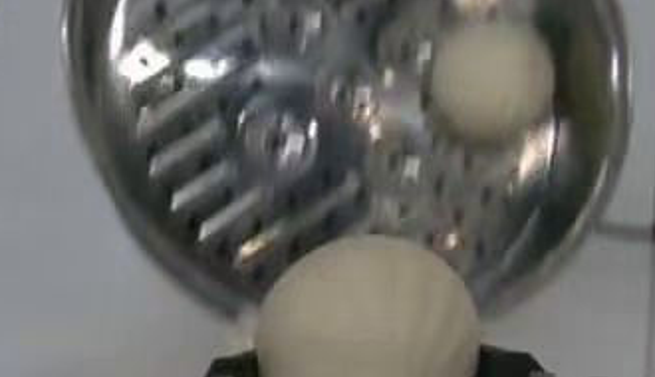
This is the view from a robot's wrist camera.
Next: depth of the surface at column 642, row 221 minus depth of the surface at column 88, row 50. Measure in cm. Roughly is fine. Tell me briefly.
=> Around 24 cm deeper.
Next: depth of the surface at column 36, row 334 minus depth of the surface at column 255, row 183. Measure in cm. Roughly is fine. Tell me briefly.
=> Around 10 cm deeper.
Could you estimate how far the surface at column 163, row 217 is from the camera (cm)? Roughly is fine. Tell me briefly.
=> Roughly 36 cm from the viewpoint.
